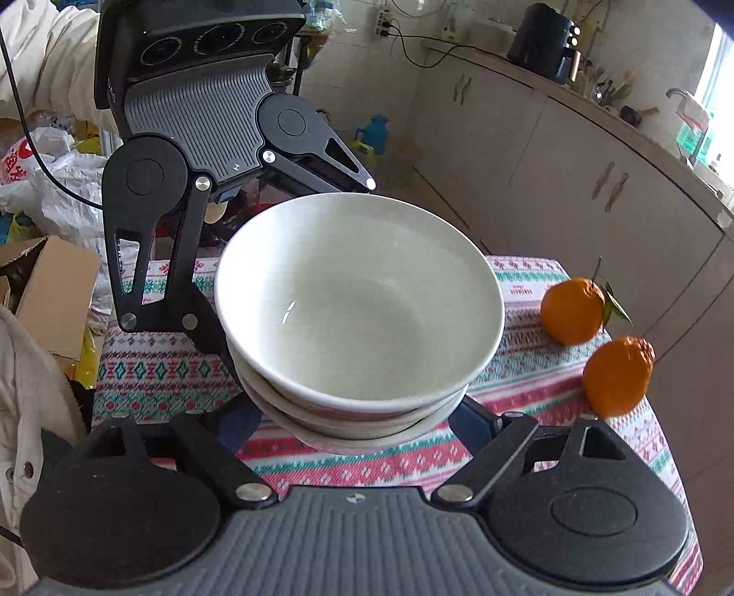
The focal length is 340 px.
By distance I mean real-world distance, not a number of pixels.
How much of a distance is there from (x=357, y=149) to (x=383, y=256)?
121.6 centimetres

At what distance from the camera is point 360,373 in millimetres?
141

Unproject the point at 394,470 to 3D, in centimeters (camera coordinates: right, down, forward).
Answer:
(2.9, 11.2, 22.8)

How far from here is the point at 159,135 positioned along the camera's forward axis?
122 millimetres

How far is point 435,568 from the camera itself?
0.037 m

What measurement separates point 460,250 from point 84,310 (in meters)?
0.766

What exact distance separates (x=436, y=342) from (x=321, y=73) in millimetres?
1695

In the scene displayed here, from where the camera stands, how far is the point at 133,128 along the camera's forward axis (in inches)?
4.44

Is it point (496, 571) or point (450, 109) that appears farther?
point (450, 109)

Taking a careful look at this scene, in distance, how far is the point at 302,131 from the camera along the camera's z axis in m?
0.172

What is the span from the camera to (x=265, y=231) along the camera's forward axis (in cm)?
13.4

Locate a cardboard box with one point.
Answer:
[51, 284]

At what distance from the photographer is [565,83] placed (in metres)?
0.876

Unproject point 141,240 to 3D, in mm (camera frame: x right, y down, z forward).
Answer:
(-91, -31, 122)

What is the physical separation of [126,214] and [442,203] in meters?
1.594

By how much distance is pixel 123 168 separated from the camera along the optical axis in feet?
0.372

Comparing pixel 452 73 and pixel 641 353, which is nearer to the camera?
pixel 641 353

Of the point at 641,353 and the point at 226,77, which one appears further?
the point at 641,353
